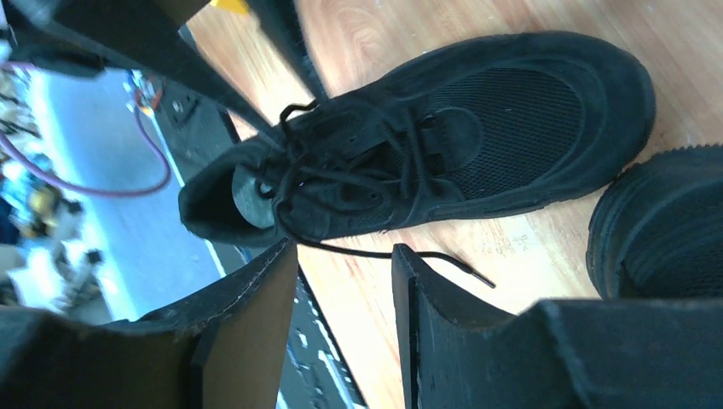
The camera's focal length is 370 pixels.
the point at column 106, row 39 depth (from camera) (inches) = 4.4
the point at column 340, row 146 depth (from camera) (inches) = 7.6
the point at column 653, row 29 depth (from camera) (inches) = 6.8
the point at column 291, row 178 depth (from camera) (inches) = 7.6
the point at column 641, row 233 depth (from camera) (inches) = 5.5
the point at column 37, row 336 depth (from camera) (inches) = 1.4
